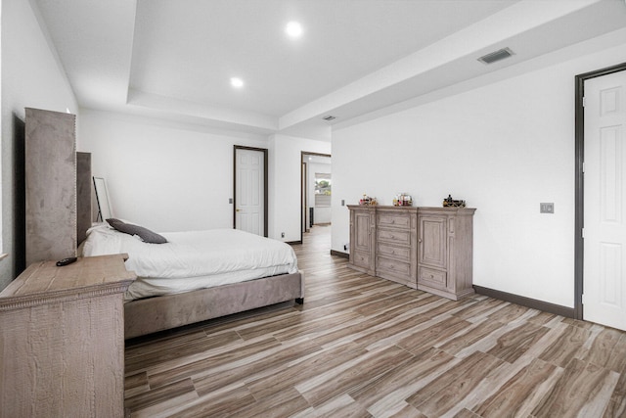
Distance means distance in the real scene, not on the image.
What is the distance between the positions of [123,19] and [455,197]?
13.2 feet

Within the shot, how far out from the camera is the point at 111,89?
13.0 ft

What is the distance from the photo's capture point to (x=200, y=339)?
242 cm

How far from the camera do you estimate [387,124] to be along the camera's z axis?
4703mm

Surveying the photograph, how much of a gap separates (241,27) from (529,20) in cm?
263

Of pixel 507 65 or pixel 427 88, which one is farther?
pixel 427 88

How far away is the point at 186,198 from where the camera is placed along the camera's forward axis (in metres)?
5.68

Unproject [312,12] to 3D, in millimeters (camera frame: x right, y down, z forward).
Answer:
(-4, -1805, 2637)

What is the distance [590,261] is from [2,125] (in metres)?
4.63

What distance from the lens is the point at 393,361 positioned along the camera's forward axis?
208 cm

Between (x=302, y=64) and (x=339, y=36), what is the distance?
75 centimetres

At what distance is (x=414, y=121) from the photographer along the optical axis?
4.30m

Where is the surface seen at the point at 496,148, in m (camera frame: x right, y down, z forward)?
(2.18, -0.72, 3.41)

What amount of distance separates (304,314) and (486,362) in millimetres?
1582

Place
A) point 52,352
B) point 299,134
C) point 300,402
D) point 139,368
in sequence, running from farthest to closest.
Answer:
point 299,134 → point 139,368 → point 300,402 → point 52,352

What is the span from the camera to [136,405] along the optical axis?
163 cm

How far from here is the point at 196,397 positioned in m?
1.71

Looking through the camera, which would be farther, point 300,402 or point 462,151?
point 462,151

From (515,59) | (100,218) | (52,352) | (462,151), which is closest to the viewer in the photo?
(52,352)

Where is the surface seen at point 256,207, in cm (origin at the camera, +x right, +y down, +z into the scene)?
(-133, -5, 677)

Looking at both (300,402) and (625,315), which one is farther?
(625,315)

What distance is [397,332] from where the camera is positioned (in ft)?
8.32

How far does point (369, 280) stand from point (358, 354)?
2031 millimetres
